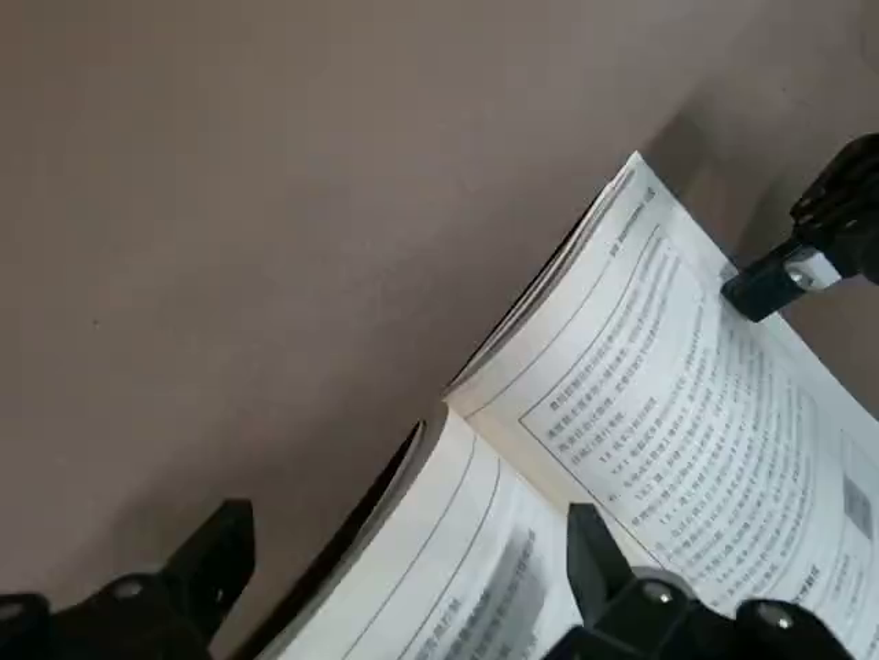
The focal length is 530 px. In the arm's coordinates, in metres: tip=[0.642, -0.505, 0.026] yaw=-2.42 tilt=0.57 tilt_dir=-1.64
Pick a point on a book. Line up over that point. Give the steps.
Book: pixel (624, 392)
Going straight down, the gripper lands at: (413, 510)
Error right in the picture ≈ 0.083 m
Error up in the picture ≈ 0.040 m
Picture right, in the arm's axes = (cos(yaw), sin(yaw)) = (cos(-2.42), sin(-2.42)) = (-0.751, -0.661)
Picture up, in the arm's axes = (-sin(yaw), cos(yaw)) = (0.661, -0.751)
Move = error right · picture right + error up · picture up = 0.083 · (-0.751, -0.661) + 0.040 · (0.661, -0.751) = (-0.036, -0.085) m
Goal = tip + move = (0.642, -0.505) + (-0.036, -0.085) = (0.606, -0.590) m
Distance to move = √((-0.036)² + (-0.085)²) = 0.092 m
Already lined up (within 0.02 m)? 0.092 ≥ 0.02, so no
